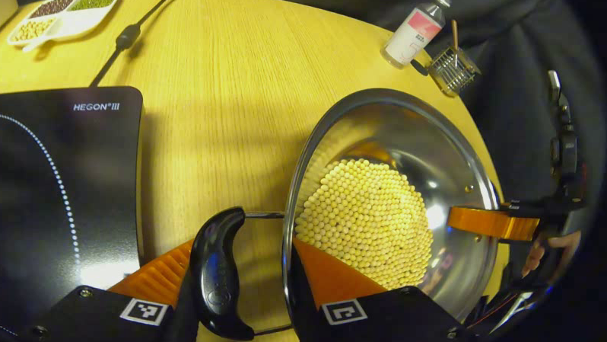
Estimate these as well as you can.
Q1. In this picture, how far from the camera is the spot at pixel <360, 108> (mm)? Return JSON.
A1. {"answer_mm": 159}

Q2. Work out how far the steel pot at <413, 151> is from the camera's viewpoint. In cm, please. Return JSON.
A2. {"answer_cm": 23.1}

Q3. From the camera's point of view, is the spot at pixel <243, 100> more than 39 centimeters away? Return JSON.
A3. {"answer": false}

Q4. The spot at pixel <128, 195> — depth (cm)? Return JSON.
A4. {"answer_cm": 10.0}

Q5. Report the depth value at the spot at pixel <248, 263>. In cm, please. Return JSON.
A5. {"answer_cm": 16.5}

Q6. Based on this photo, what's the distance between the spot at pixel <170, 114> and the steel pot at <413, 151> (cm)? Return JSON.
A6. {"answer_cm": 23.4}

